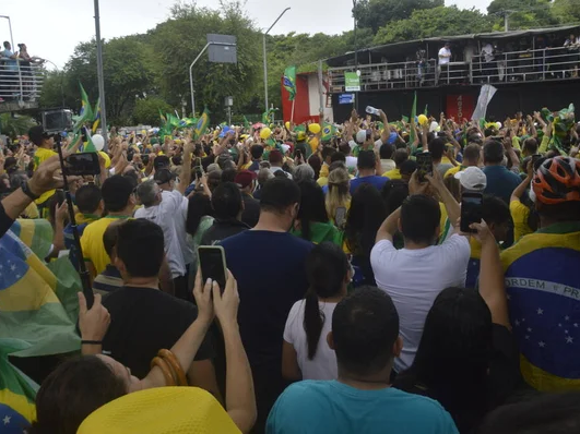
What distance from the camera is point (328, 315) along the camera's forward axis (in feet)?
9.50

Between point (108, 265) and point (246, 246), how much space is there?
1.00 m

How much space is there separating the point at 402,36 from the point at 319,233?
5344 centimetres

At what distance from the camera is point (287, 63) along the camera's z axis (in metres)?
65.3

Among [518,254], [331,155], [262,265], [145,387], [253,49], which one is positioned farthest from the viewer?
[253,49]

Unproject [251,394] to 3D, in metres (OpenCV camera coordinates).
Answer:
(-0.13, 0.61, 2.02)

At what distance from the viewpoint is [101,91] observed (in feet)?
29.6

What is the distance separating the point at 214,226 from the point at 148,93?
189 feet

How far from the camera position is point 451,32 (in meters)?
51.5

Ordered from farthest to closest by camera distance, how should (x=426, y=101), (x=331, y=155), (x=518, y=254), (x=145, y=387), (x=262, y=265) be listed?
1. (x=426, y=101)
2. (x=331, y=155)
3. (x=262, y=265)
4. (x=518, y=254)
5. (x=145, y=387)

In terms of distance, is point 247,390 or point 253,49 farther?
point 253,49

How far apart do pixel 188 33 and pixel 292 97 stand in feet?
92.7

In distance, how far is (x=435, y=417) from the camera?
5.72 feet

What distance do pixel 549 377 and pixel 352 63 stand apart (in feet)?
125

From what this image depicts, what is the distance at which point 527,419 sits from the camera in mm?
785

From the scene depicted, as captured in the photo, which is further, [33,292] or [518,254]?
[33,292]

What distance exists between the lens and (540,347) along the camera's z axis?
98.2 inches

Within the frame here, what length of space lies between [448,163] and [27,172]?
5639 millimetres

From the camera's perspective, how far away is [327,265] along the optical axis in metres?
2.95

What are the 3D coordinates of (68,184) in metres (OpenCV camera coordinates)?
(-1.05, -0.15, 2.80)

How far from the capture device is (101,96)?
8.78m

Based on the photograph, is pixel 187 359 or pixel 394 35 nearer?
pixel 187 359

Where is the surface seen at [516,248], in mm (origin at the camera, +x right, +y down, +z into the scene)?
(995, 137, 2604)
